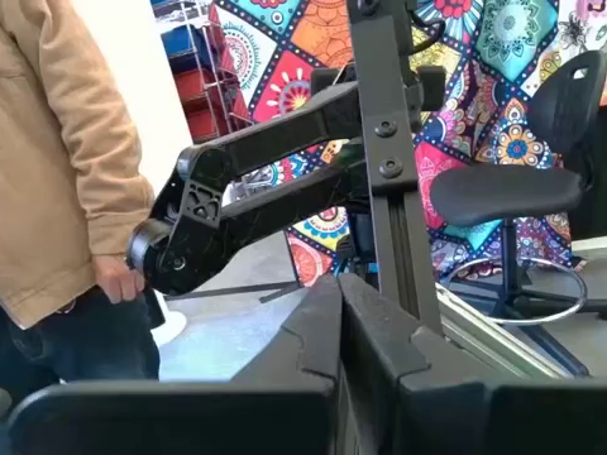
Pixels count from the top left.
(1) Which is the far one, the spot at pixel [529, 226] or the spot at pixel [290, 24]?
Solution: I think the spot at pixel [529, 226].
(2) Depth reading at the spot at pixel [555, 84]?
Solution: 1.65 m or so.
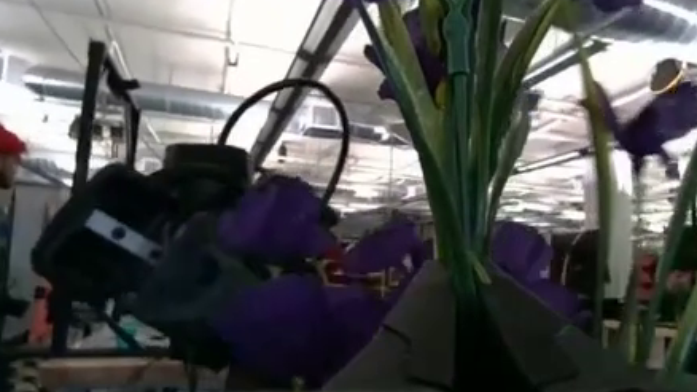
(3) Which is the far one, the spot at pixel [50, 344] or the stems at [457, 105]?
Solution: I think the spot at pixel [50, 344].
(4) Depth reading at the spot at pixel [436, 88]?
Solution: 0.12 m or so.
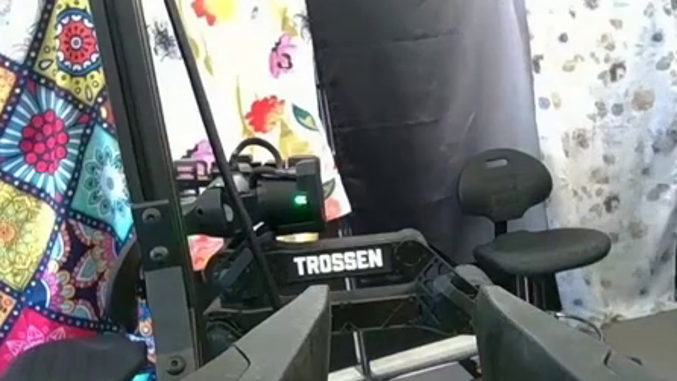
(5) Depth reading at the spot at pixel [383, 349]?
Solution: 2.42 m or so.
